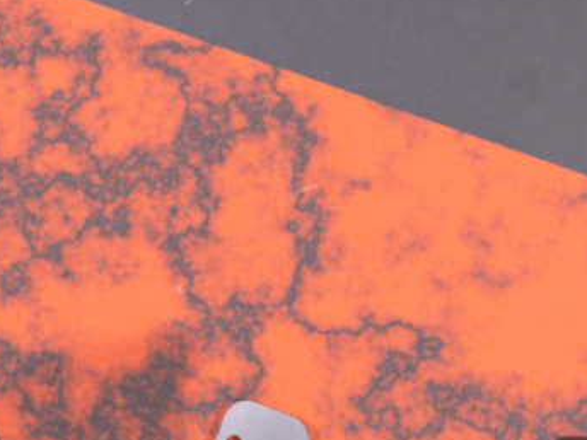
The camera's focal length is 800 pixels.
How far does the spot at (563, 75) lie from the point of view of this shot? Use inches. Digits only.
8.1

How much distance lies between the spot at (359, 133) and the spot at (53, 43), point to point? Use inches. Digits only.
3.6

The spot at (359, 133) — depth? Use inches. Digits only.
8.2

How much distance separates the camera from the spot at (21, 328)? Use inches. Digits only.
8.3

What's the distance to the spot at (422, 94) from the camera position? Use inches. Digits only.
8.2

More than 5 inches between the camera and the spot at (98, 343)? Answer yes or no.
yes

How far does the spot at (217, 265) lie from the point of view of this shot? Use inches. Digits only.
8.2

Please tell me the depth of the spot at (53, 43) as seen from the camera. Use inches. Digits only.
8.8

